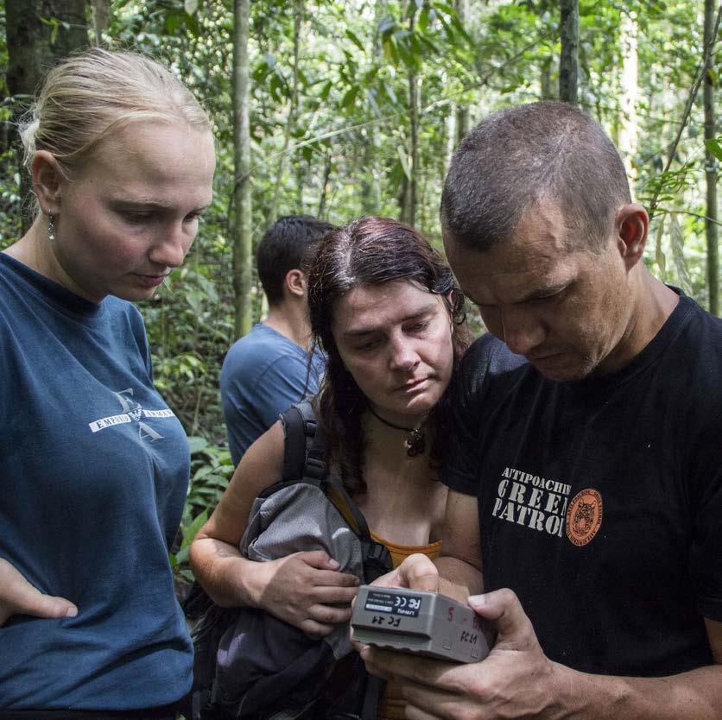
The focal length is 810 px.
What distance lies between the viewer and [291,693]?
2287mm

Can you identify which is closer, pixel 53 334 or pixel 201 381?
pixel 53 334

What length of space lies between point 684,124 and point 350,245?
2085 mm

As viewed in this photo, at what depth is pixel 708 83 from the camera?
5.66m

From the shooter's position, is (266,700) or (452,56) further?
(452,56)

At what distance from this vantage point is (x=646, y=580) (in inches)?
68.3

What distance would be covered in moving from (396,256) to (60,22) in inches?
82.1

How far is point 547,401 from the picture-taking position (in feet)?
6.59

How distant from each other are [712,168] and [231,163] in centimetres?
608

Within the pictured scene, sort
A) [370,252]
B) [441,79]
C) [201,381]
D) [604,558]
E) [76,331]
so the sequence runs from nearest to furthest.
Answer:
[604,558]
[76,331]
[370,252]
[201,381]
[441,79]

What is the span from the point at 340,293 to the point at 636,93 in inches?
457

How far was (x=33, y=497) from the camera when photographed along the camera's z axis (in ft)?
6.28

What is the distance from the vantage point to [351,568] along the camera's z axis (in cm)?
244

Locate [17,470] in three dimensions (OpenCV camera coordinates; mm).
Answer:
(-800, 257, 1895)

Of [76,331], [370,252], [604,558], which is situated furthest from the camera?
[370,252]

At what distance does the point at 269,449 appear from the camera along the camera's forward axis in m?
2.58

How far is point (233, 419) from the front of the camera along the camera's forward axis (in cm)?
403

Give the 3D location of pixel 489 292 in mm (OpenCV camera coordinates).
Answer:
(287, -152, 1820)

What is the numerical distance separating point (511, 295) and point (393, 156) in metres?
9.78

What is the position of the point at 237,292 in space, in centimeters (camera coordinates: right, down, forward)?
(-90, -50, 597)

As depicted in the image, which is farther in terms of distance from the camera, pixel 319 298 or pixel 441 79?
pixel 441 79

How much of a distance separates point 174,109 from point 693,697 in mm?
1860

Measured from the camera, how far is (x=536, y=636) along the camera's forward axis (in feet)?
6.21
